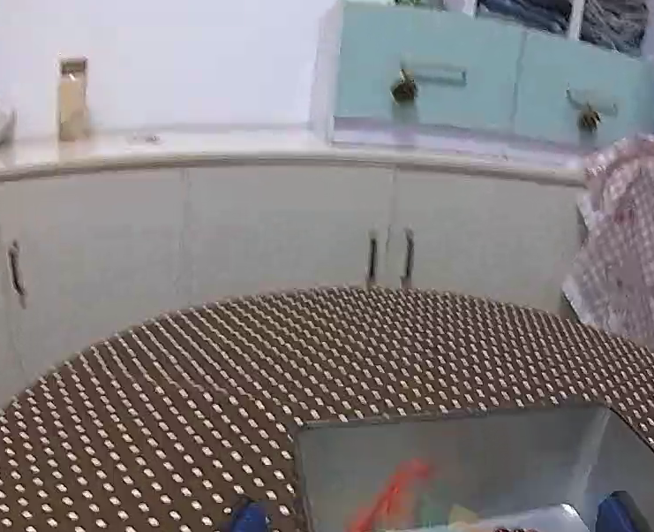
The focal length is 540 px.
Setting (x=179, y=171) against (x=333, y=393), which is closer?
(x=333, y=393)

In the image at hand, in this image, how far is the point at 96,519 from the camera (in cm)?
22.3

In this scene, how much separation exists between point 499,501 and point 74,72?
4.153 feet

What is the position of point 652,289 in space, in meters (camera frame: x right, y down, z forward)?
(0.608, 0.026, 0.899)

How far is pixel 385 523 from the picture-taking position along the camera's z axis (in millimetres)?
216

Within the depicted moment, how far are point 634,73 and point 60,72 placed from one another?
128.9cm

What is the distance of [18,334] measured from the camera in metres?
0.955

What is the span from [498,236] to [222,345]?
766mm

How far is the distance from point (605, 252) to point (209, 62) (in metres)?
1.018

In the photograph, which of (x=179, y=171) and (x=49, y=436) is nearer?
(x=49, y=436)

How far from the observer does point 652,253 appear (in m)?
0.907

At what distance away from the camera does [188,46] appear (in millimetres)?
1261

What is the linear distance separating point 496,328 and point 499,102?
2.459ft

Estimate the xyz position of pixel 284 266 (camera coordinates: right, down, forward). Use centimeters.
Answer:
(-7.7, -0.1, 99.5)

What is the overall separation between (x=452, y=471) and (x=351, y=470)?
0.044 meters

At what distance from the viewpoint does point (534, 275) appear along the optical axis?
3.498 ft

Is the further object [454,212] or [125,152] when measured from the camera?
[454,212]

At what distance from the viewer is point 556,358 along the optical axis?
390mm

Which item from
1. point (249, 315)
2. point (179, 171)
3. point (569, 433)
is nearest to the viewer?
point (569, 433)

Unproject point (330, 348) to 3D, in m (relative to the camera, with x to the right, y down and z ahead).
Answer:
(0.002, 0.059, 0.391)

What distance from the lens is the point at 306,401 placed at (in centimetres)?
32.6

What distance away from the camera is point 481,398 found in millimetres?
335

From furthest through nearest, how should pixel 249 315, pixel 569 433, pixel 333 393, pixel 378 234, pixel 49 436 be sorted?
pixel 378 234 → pixel 249 315 → pixel 333 393 → pixel 49 436 → pixel 569 433
